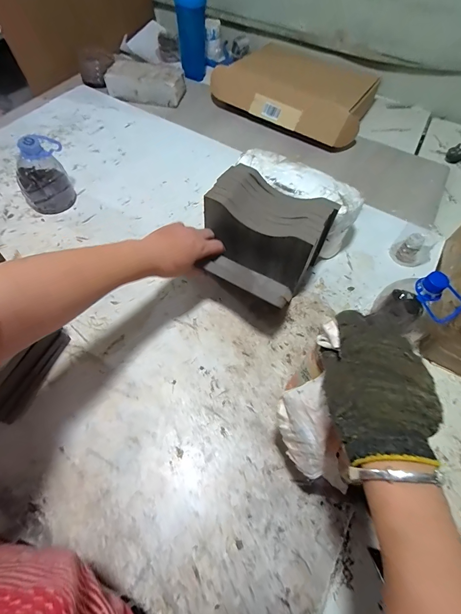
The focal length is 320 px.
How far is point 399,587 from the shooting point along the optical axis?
19.1 centimetres

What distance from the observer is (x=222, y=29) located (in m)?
1.078

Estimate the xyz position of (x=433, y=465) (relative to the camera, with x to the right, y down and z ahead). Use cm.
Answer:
(14.1, 11.1, 22.1)

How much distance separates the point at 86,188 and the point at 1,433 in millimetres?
536

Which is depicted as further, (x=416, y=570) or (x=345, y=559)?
(x=345, y=559)

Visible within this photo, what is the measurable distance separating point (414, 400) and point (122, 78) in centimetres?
107.1

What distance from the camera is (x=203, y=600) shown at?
36.2 centimetres

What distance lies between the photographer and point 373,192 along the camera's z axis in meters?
0.821

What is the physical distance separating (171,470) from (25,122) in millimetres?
962

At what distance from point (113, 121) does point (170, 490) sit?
914 millimetres

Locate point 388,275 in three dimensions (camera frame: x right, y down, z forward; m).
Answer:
(0.337, -0.068, 0.675)

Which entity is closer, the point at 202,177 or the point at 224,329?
the point at 224,329

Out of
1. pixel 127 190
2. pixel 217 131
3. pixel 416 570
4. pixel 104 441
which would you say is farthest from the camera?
pixel 217 131

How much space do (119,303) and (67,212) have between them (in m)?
0.278

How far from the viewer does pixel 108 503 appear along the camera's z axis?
407 mm

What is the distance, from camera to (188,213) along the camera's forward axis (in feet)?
2.325

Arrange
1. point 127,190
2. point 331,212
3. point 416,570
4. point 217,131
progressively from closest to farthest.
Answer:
point 416,570
point 331,212
point 127,190
point 217,131

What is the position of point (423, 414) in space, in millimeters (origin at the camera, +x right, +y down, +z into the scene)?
(147, 82, 241)

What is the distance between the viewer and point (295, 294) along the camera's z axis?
0.601m

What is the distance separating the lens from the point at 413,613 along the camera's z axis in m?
0.183

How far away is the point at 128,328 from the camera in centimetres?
54.4

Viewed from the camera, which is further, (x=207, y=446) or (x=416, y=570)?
(x=207, y=446)

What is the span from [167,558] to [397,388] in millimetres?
344
